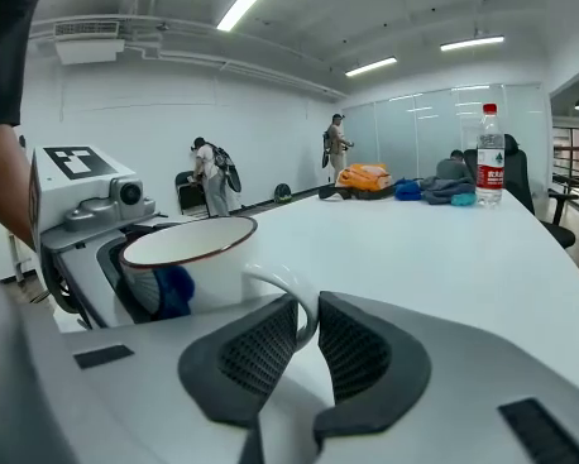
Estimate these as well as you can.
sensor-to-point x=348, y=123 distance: 5.10m
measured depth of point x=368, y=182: 0.50m
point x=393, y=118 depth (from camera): 4.03m
